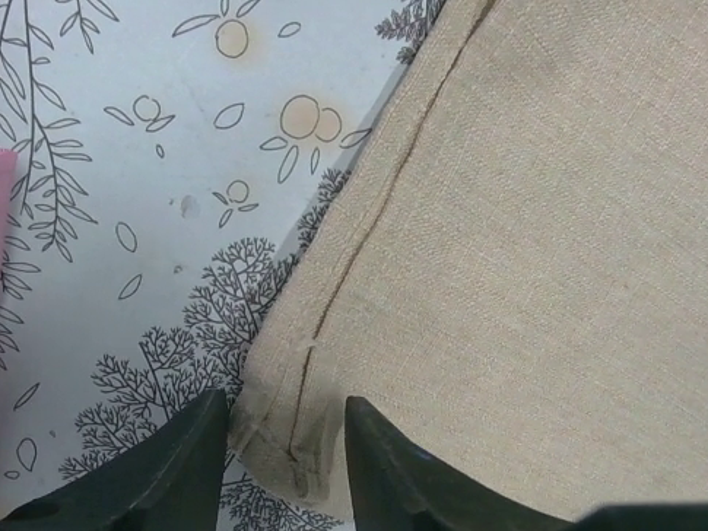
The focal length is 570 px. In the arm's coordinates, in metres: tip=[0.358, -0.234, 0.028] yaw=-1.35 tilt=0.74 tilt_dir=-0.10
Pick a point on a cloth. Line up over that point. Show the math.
Cloth: pixel (532, 273)
Going straight down, the gripper lands at: (278, 401)
Offset right in the image ≈ 0.076 m
Offset up in the image ≈ 0.033 m
Image right, in the arm's axes = (cos(yaw), sin(yaw)) = (cos(-1.35), sin(-1.35)) = (0.219, -0.976)
Image up, in the arm's axes = (-sin(yaw), cos(yaw)) = (0.976, 0.219)
Move = offset right × image right + offset up × image up = 0.076 × (0.219, -0.976) + 0.033 × (0.976, 0.219) = (0.049, -0.067) m
Goal = tip + move = (0.358, -0.234) + (0.049, -0.067) = (0.407, -0.301) m
Length of the move = √(0.049² + (-0.067)²) = 0.083 m
Lined up before the move (within 0.02 m)? 0.083 ≥ 0.02, so no
